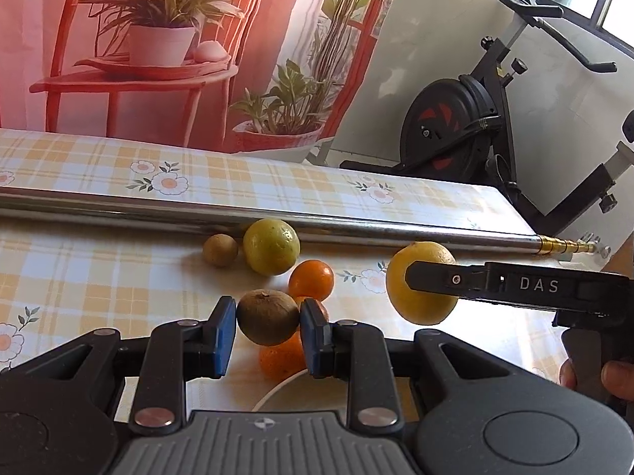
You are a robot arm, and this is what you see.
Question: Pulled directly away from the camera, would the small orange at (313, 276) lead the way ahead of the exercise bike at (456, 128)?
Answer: no

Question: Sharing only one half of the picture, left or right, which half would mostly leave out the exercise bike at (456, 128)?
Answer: left

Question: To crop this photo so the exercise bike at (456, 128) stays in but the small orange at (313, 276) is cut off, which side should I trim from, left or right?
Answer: left

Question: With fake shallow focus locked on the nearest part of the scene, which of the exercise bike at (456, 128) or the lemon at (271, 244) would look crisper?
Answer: the lemon

